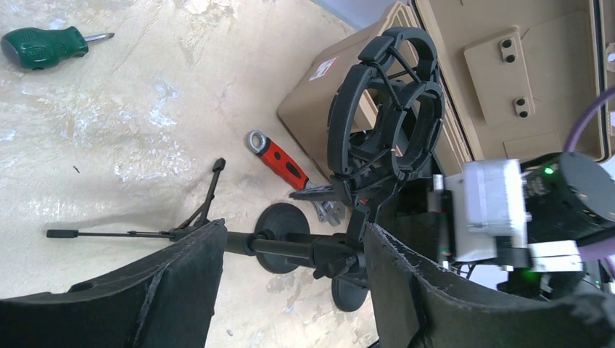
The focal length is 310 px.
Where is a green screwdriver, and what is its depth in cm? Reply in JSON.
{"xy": [35, 47], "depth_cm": 26.3}
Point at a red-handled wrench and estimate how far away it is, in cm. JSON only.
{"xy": [276, 159], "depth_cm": 48.2}
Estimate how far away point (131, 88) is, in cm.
34.7
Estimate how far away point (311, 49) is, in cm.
58.8
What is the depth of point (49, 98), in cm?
29.1
